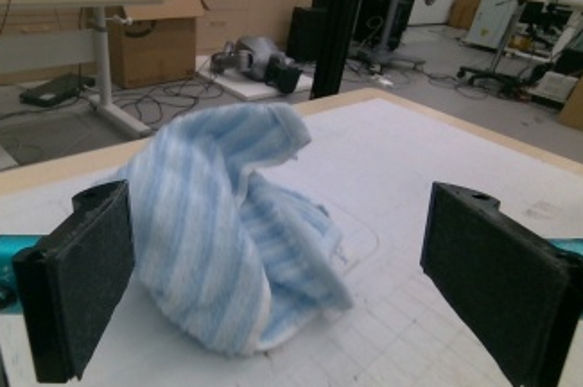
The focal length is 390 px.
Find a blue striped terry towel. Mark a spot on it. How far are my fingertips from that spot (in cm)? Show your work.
Where the fingertips would meet: at (273, 210), depth ≈ 11.4 cm
Blue striped terry towel: at (235, 240), depth ≈ 22.8 cm
Ahead = object depth − fingertip depth = 22.8 − 11.4 = 11.4 cm
Right of the fingertips ≈ -1.2 cm
Down from the fingertips ≈ 2.5 cm
Straight-line distance = √(ahead² + right² + down²) = √(11.4² + (-1.2)² + 2.5²) = 11.7 cm
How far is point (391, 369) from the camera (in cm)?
23.1
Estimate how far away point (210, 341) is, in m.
0.224
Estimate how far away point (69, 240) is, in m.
0.069
